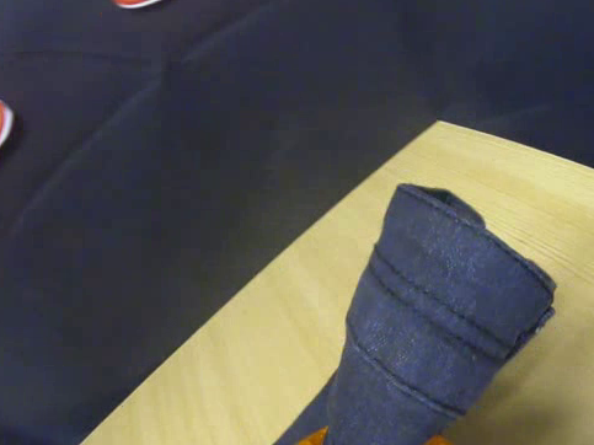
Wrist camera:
The depth of point (261, 70) is 390 mm.
The depth of point (363, 66) is 421 mm.
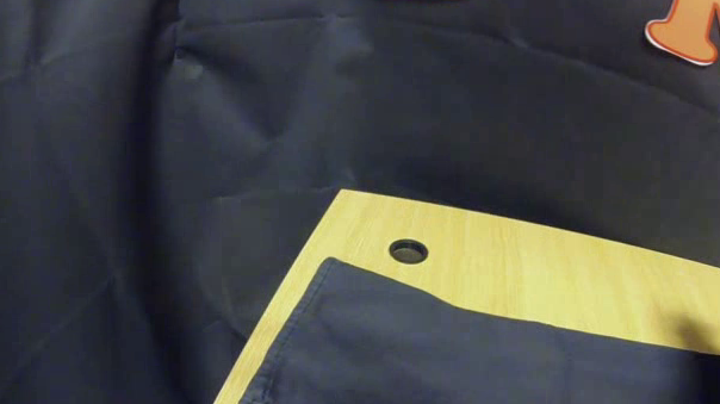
The depth of point (541, 319) is 353 mm.
The depth of point (202, 101) is 510 mm.
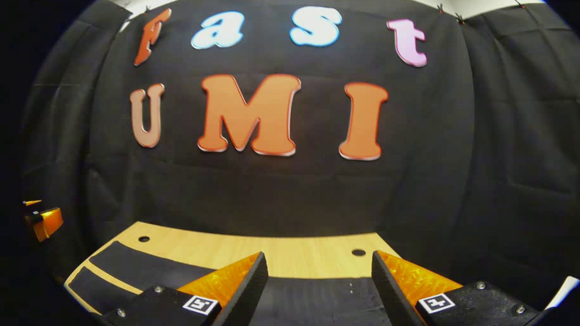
The depth of point (240, 197) is 683 mm.
The depth of point (276, 95) is 596 mm.
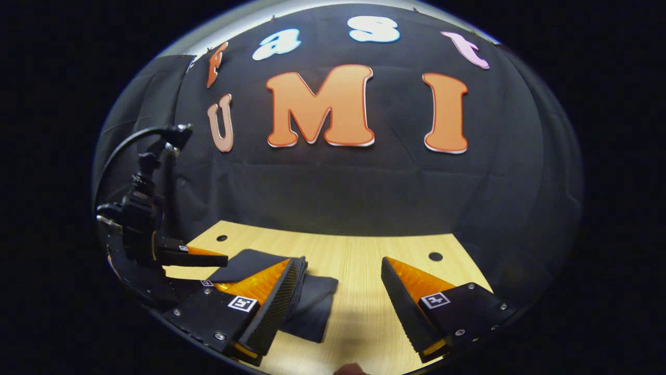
The depth of point (408, 273) is 107 mm.
The depth of point (341, 259) is 483 mm.
